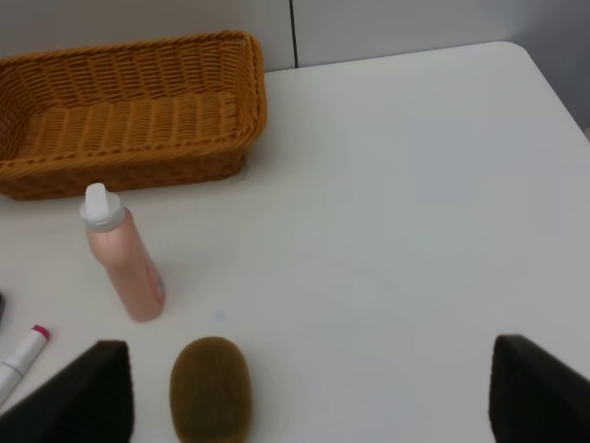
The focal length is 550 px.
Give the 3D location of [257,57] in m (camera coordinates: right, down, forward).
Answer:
(-0.036, -0.169, 0.564)

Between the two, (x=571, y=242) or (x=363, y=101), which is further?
(x=363, y=101)

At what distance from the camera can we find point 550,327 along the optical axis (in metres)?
0.411

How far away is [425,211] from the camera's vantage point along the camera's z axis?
0.494 meters

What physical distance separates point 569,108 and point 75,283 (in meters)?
0.654

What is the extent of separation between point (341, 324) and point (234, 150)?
0.583 feet

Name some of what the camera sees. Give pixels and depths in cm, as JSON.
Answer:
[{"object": "kiwi", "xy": [210, 388], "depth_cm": 36.6}, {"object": "pink bottle", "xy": [124, 263], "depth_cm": 38.8}]

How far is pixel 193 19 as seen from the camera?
0.609 meters

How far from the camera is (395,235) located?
479 mm

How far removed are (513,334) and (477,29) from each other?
1.278ft

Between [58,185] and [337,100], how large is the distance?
30.0cm

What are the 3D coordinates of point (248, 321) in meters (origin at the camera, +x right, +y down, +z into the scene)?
(-0.035, 0.076, 0.436)

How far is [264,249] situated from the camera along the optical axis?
482 millimetres

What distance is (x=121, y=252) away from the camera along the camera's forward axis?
38.0cm

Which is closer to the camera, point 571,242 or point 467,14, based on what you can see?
point 571,242

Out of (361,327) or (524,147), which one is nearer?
(361,327)

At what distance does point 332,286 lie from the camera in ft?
1.478

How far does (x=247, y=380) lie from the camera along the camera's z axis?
37.7cm
